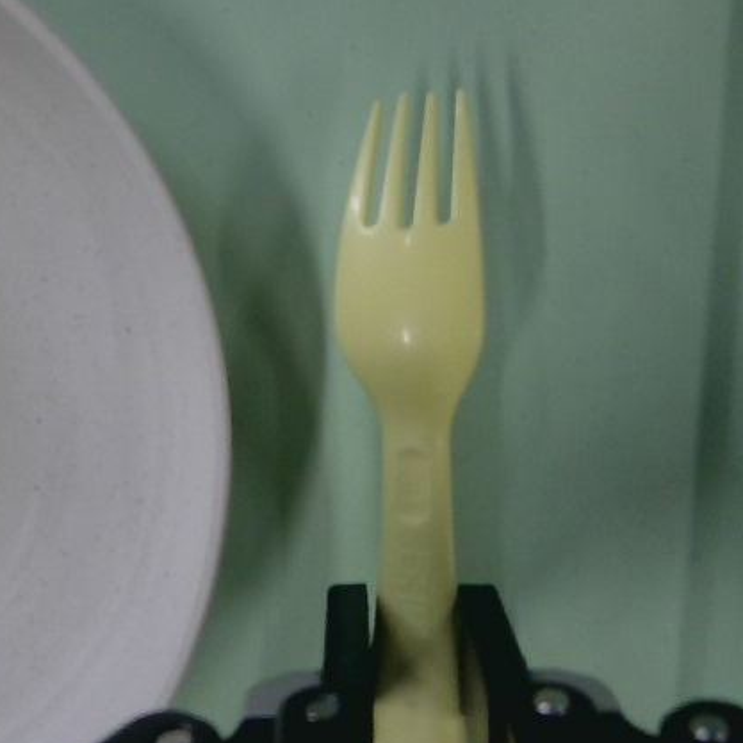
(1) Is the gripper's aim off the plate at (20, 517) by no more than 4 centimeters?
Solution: No.
